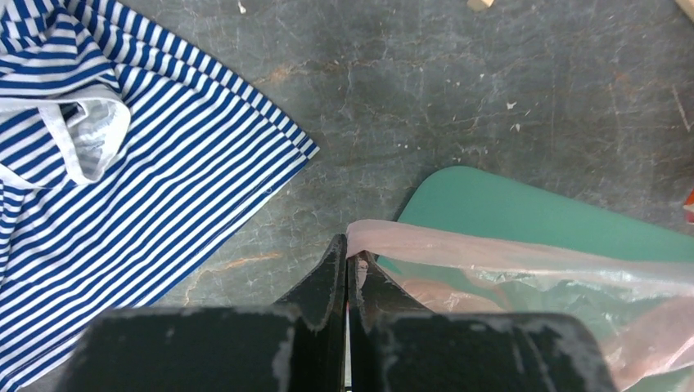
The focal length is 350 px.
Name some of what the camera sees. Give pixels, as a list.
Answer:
- bin (524, 208)
- bag (507, 253)

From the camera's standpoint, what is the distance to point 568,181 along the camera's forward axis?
1.325ft

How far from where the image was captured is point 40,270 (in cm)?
29.1

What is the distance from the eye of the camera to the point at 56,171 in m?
0.264

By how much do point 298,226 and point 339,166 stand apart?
70mm

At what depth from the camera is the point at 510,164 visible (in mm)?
380

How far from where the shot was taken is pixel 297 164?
0.319 m

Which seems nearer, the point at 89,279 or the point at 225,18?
the point at 225,18

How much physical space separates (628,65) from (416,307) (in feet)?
1.465

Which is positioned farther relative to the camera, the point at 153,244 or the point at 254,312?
the point at 153,244

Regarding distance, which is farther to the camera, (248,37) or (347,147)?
(347,147)

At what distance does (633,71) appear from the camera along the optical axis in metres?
0.381

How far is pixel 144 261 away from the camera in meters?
0.314

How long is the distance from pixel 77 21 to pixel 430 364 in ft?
1.022

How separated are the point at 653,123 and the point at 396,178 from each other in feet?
1.045

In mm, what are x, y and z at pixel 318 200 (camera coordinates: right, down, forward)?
(-33, 4, 341)

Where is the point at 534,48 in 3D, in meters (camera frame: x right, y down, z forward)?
(0.180, -0.148, 0.346)

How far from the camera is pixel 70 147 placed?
258 mm
